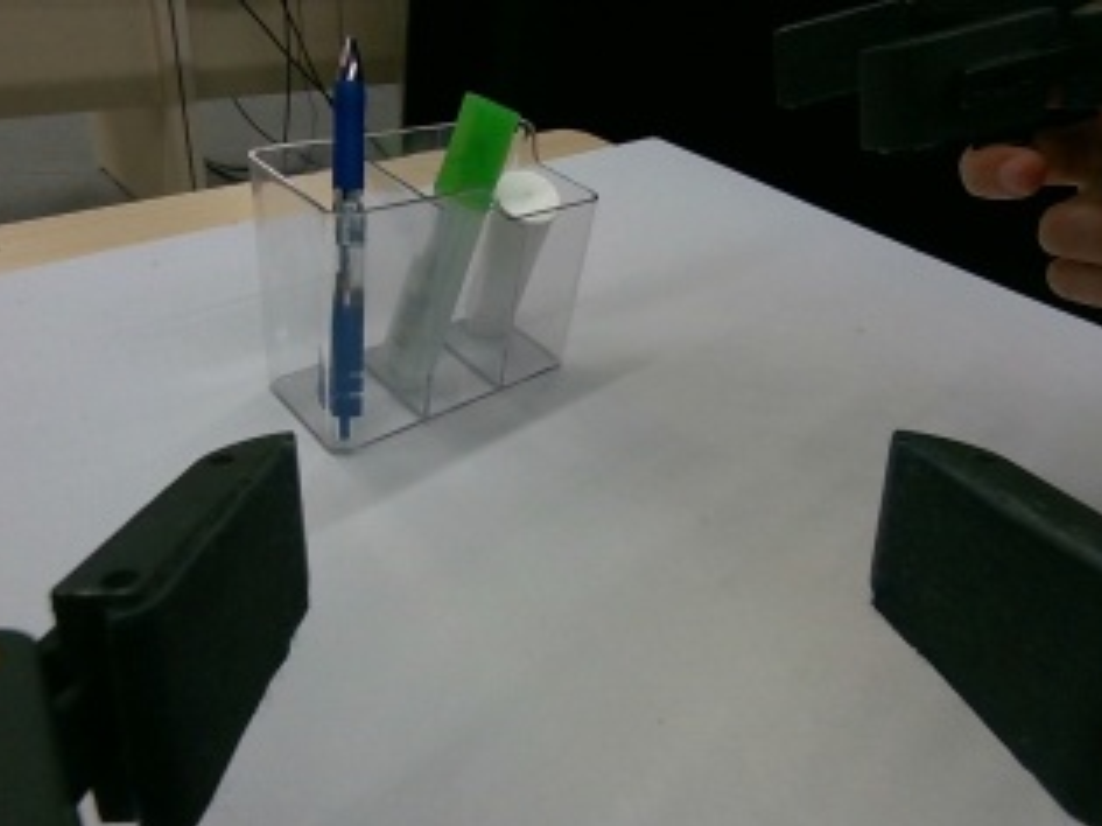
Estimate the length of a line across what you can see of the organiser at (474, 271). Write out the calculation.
Physical span ~ 13.1 cm
Opposite edges: (262, 303), (582, 264)
Span in pixels = sqrt((582 - 262)**2 + (303 - 264)**2) = 322 px
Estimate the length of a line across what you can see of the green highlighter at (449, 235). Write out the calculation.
Physical span ~ 11.3 cm
Opposite edges: (398, 390), (493, 104)
Span in pixels = sqrt((493 - 398)**2 + (390 - 104)**2) = 301 px
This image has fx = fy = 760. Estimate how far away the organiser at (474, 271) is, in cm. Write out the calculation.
Distance = focal length * physical span / span in pixels = 760 * 13.1 / 322 = 30.9 cm
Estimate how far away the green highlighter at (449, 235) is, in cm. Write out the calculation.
Distance = focal length * physical span / span in pixels = 760 * 11.3 / 301 = 28.5 cm
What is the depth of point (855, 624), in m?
0.264
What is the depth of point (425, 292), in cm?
27.3
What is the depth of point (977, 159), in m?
0.237
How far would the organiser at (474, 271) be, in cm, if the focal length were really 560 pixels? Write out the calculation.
Distance = focal length * physical span / span in pixels = 560 * 13.1 / 322 = 22.8 cm
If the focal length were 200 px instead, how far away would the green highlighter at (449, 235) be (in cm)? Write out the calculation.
Distance = focal length * physical span / span in pixels = 200 * 11.3 / 301 = 7.5 cm
